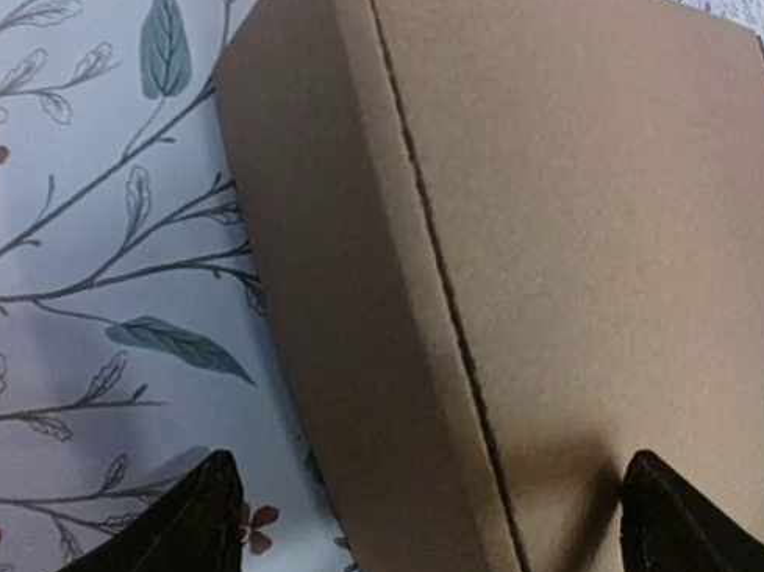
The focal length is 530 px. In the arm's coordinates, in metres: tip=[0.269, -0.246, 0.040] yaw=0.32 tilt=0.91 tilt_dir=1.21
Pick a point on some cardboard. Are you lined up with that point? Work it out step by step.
Cardboard: at (514, 171)
Spot straight below the gripper: (432, 487)
Gap right in the picture ≈ 0.000 m
Gap up in the picture ≈ 0.057 m
Picture right, in the arm's axes = (cos(yaw), sin(yaw)) = (cos(0.32), sin(0.32)) = (0.949, 0.315)
Picture up, in the arm's axes = (-sin(yaw), cos(yaw)) = (-0.315, 0.949)
Move = gap right × picture right + gap up × picture up = 0.000 × (0.949, 0.315) + 0.057 × (-0.315, 0.949) = (-0.018, 0.054) m
New position = tip + move = (0.269, -0.246) + (-0.018, 0.054) = (0.251, -0.192) m
Length of the move = √((-0.018)² + 0.054²) = 0.057 m
Lined up (within 0.02 m)? 0.057 ≥ 0.02, so no
